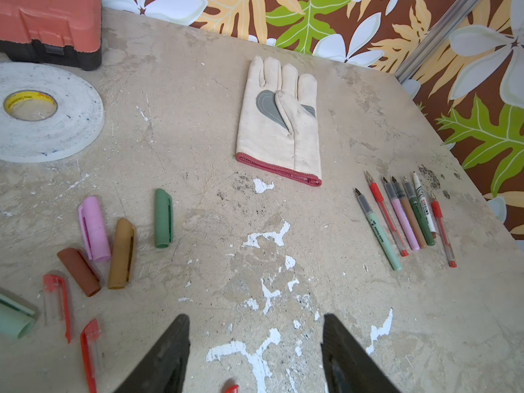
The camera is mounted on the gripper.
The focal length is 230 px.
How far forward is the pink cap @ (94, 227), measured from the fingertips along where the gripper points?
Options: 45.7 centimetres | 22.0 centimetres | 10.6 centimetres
10.6 centimetres
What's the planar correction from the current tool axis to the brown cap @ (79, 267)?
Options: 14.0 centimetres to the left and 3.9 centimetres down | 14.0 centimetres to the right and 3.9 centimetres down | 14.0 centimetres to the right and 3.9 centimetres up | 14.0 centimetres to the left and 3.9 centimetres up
14.0 centimetres to the left and 3.9 centimetres down
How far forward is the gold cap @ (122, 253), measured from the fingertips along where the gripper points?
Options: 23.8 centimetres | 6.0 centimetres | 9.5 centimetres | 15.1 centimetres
9.5 centimetres
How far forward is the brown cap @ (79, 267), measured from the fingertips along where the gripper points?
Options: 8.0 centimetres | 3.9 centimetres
8.0 centimetres
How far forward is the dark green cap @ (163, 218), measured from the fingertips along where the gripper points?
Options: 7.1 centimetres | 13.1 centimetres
13.1 centimetres
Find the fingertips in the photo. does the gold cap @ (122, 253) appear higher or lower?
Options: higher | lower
higher
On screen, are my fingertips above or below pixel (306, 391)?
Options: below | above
above
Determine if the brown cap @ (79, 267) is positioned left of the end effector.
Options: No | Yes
Yes
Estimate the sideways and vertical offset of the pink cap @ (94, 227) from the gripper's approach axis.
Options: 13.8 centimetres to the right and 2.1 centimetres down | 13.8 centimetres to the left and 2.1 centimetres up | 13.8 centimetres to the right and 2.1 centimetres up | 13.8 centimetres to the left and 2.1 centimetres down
13.8 centimetres to the left and 2.1 centimetres down
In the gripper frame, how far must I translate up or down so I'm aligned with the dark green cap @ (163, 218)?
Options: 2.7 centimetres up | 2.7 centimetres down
2.7 centimetres down
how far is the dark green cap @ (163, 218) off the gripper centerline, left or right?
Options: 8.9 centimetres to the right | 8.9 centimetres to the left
8.9 centimetres to the left
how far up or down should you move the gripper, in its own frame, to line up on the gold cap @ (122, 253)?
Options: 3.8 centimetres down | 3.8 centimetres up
3.8 centimetres down
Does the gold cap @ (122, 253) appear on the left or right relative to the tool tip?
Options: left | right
left
